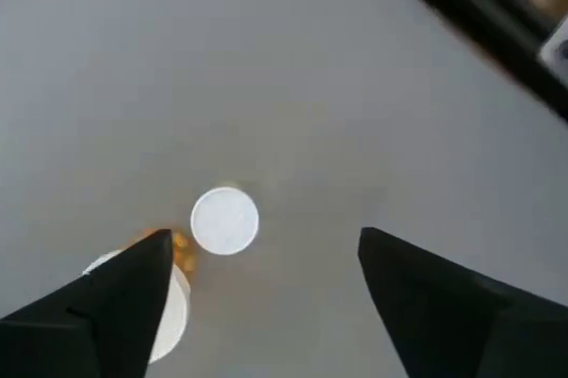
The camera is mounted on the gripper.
Q: The small white-capped bottle at (226, 221) sideways from the fingers: how far, in centimeters? Tell me briefly.
A: Roughly 1.7 cm left for the small white-capped bottle at (226, 221).
Q: how much further forward from fingertips to the small white-capped bottle at (226, 221)
Report lengths in centimeters. Tell me briefly.
A: 2.7 cm more.
